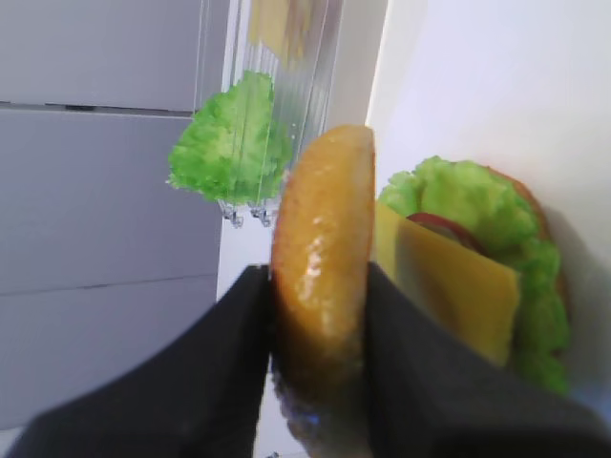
distance camera the surface at (353, 314)
Measure in inches. Format: JSON
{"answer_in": 3.8}
Straight-line distance, the surface at (94, 119) to the surface at (423, 349) in inches? Format: JSON
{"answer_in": 33.0}
Range to the surface at (566, 386) in inches? Format: JSON
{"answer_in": 6.0}
Where along the depth axis is the surface at (423, 349), counting from the camera in inches? Format: JSON
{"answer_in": 3.0}
